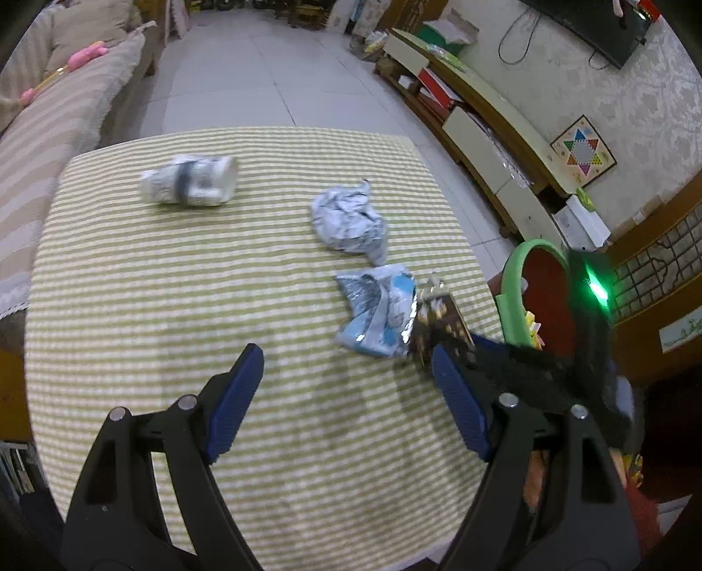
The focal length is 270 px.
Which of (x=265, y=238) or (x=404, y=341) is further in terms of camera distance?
(x=265, y=238)

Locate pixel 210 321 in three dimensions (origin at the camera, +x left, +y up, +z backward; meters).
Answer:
(0.112, -0.036, -0.193)

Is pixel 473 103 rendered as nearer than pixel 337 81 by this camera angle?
Yes

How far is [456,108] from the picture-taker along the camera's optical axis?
43.49 inches

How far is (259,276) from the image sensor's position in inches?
8.78

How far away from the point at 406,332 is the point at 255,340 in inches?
4.64

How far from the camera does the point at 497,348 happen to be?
20.3 centimetres

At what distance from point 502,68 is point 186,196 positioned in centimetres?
180.8

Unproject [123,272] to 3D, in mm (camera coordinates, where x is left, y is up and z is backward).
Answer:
(204, 3, -181)

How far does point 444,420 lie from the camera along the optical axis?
0.214 metres

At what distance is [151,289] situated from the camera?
185mm

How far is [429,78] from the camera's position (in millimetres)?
1155

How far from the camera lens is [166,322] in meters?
0.180

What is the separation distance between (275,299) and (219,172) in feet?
0.396

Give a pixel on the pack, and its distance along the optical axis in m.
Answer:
(439, 316), 0.232 m

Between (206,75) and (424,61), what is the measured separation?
1.257m

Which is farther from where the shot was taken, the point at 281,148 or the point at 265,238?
the point at 281,148

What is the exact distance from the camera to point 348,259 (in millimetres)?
258
